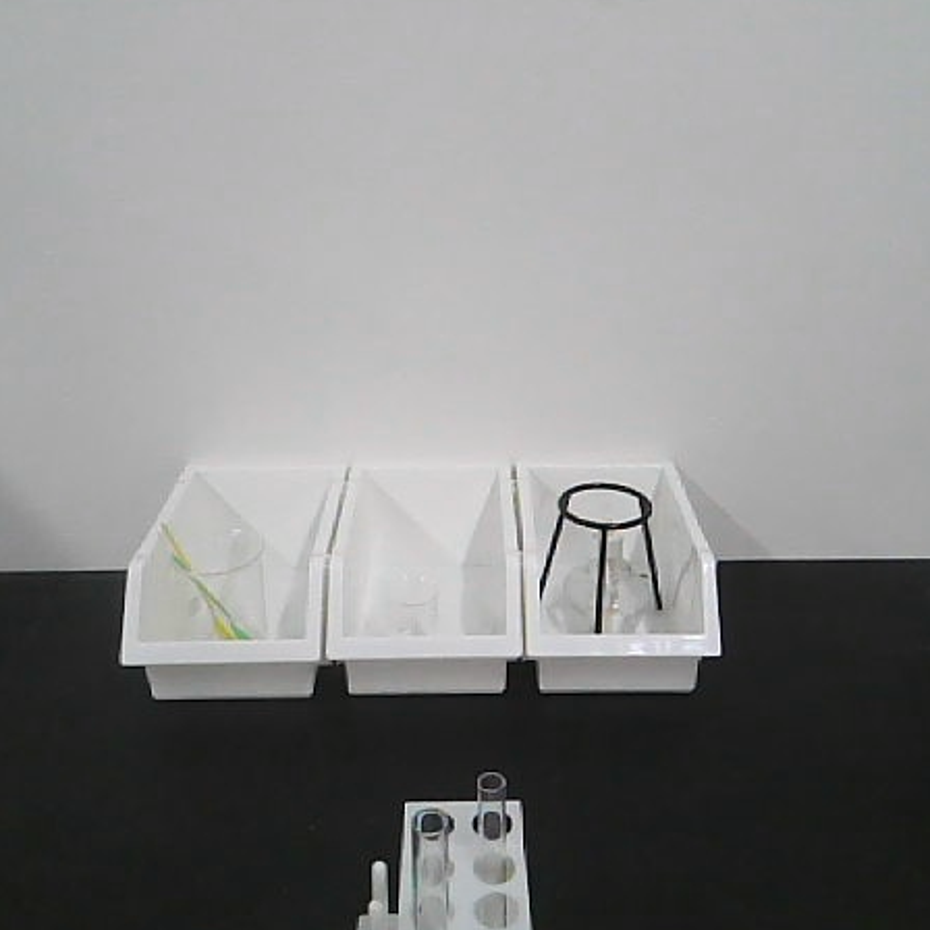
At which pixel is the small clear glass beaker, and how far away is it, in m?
(405, 619), 0.928 m
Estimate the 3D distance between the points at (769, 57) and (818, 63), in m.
0.044
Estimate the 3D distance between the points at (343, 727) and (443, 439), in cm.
29.8
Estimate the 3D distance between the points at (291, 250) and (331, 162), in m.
0.085
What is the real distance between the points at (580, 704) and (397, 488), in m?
0.283
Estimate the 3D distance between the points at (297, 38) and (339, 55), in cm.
3.6
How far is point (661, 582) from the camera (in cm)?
95.9
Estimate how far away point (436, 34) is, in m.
0.834
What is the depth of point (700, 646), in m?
0.809
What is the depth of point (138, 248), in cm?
90.6
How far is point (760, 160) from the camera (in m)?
0.887
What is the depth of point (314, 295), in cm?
91.8
